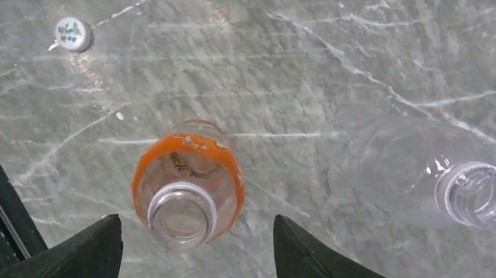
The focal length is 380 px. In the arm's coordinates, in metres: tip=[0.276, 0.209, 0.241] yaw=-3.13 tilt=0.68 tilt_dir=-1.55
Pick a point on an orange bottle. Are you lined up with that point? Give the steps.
Orange bottle: at (188, 189)
Where the gripper would land if lowered straight down: (197, 213)
Gap right in the image ≈ -0.005 m
Gap up in the image ≈ 0.010 m
Image right, in the arm's axes = (cos(yaw), sin(yaw)) = (cos(-3.13), sin(-3.13)) = (-1.000, -0.012)
Image up, in the arm's axes = (-sin(yaw), cos(yaw)) = (0.012, -1.000)
Move = gap right × image right + gap up × image up = -0.005 × (-1.000, -0.012) + 0.010 × (0.012, -1.000) = (0.005, -0.010) m
Target = tip + move = (0.276, 0.209) + (0.005, -0.010) = (0.281, 0.199) m
Distance to move = √(0.005² + (-0.010)²) = 0.011 m
Lined up (within 0.02 m)? 0.011 < 0.02, so yes
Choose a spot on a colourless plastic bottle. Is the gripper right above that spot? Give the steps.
Colourless plastic bottle: at (427, 171)
Where the gripper would land if lowered straight down: (197, 213)
Gap right in the image ≈ 0.121 m
Gap up in the image ≈ 0.012 m
Image right, in the arm's axes = (cos(yaw), sin(yaw)) = (cos(-3.13), sin(-3.13)) = (-1.000, -0.012)
Image up, in the arm's axes = (-sin(yaw), cos(yaw)) = (0.012, -1.000)
Move = gap right × image right + gap up × image up = 0.121 × (-1.000, -0.012) + 0.012 × (0.012, -1.000) = (-0.121, -0.013) m
Target = tip + move = (0.276, 0.209) + (-0.121, -0.013) = (0.155, 0.196) m
Distance to move = √((-0.121)² + (-0.013)²) = 0.122 m
Lined up (within 0.02 m)? 0.122 ≥ 0.02, so no
